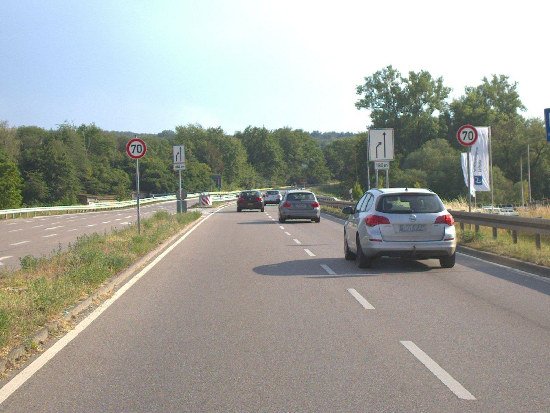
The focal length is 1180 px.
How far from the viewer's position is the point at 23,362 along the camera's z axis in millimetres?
9847

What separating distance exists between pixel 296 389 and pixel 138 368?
1.72m

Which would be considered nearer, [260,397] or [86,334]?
[260,397]

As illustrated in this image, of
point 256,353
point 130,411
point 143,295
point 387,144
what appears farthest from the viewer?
point 387,144

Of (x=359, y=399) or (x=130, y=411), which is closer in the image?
(x=130, y=411)

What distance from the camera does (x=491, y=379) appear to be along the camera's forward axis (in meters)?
9.48

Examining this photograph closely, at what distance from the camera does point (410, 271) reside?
2147cm

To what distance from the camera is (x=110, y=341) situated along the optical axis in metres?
11.8

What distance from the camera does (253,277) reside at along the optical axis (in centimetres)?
1992

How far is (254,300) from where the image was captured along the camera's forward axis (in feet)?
53.2

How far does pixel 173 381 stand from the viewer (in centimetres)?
943

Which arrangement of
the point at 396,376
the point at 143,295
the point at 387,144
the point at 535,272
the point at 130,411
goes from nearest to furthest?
the point at 130,411 < the point at 396,376 < the point at 143,295 < the point at 535,272 < the point at 387,144

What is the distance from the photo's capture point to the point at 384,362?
34.2 ft

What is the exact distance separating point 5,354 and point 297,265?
13958 mm

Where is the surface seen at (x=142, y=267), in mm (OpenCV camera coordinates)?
(-2403, 1098, 21383)

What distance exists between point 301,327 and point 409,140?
46.5 m

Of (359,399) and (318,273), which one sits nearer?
(359,399)

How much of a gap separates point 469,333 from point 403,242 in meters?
7.99

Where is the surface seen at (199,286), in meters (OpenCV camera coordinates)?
(-1.18, 1.24, 18.40)

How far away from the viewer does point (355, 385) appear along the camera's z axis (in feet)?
30.2

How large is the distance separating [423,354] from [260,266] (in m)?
12.2

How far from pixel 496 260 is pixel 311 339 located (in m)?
13.0

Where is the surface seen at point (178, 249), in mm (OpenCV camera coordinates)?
(-2411, 1071, 29505)
